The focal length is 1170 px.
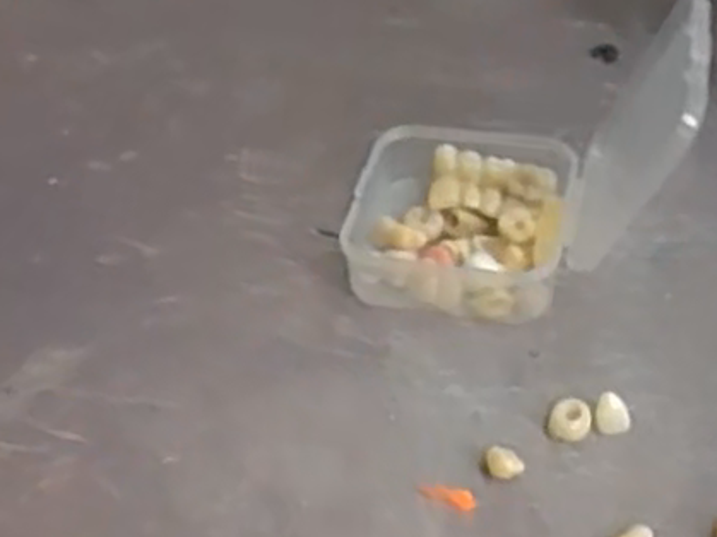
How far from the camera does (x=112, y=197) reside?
13.52 inches

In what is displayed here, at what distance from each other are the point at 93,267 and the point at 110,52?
4.04 inches

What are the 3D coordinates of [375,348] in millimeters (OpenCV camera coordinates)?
(4, 20, 291)

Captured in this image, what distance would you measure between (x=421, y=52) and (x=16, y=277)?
14.8 centimetres

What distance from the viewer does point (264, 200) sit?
33.7 centimetres

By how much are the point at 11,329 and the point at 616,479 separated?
0.158 m

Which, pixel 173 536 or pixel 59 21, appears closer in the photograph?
pixel 173 536

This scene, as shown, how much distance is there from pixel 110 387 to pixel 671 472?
136 millimetres

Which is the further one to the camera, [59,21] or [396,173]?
[59,21]

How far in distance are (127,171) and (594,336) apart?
148 mm

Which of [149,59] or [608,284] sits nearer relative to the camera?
[608,284]

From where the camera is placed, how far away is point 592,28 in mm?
384

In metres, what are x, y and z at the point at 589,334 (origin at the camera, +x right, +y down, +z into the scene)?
(0.057, 0.016, 0.289)

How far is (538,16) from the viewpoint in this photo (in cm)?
39.4

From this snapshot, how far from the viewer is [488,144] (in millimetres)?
325

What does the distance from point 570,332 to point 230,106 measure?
139 millimetres

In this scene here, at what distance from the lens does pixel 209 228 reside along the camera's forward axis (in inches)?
12.98

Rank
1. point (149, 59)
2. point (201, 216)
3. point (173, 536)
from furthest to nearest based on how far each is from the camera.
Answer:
point (149, 59) → point (201, 216) → point (173, 536)

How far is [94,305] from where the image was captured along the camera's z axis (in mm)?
310

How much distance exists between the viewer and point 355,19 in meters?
0.402

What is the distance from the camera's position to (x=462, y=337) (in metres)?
0.292

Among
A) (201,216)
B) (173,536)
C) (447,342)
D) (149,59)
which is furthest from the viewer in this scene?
(149,59)

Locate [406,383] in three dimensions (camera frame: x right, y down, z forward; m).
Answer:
(0.012, 0.028, 0.281)
